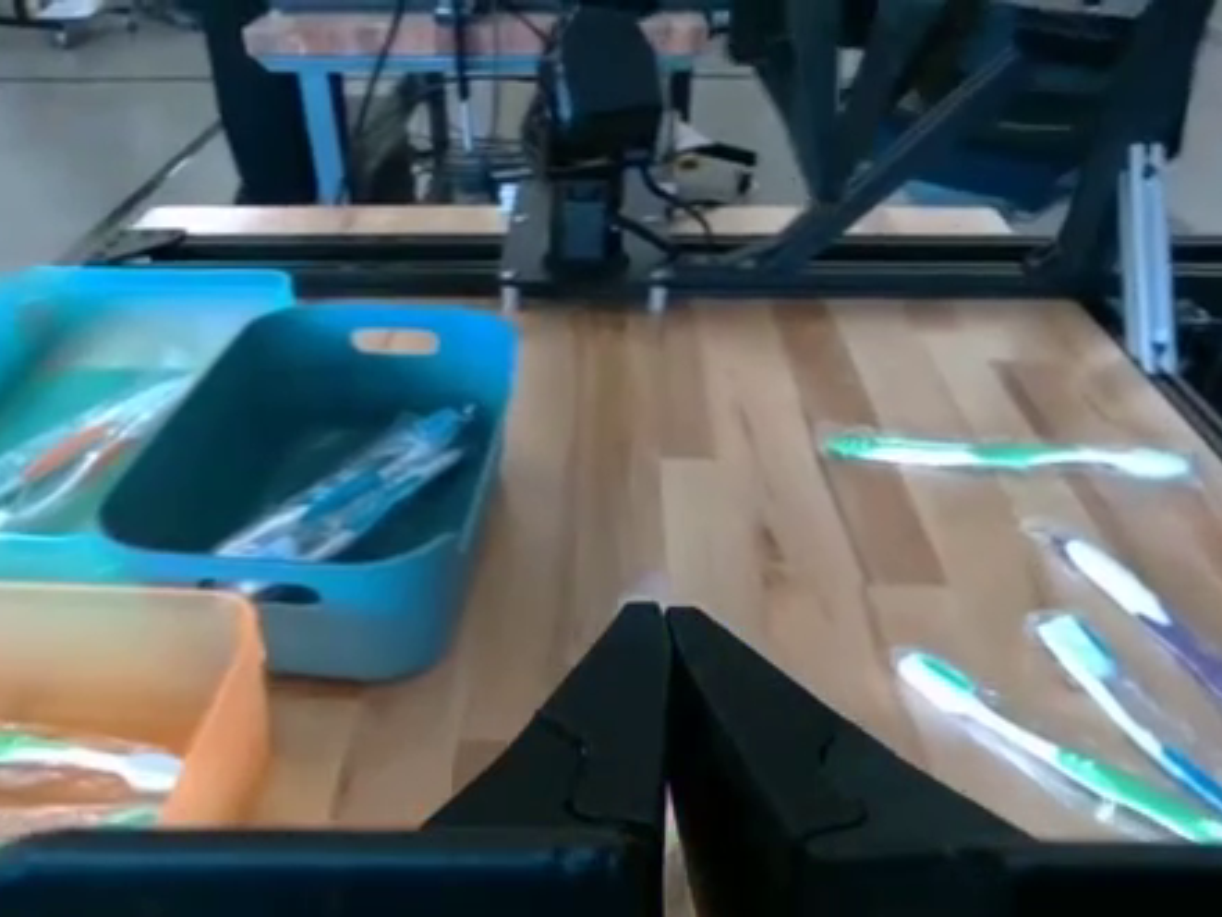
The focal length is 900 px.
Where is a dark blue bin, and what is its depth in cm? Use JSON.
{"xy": [306, 389], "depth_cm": 50.1}
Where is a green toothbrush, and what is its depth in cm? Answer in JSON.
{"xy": [854, 444], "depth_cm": 51.3}
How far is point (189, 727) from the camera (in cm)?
35.8
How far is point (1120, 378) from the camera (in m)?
0.568
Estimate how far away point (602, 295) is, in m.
0.654
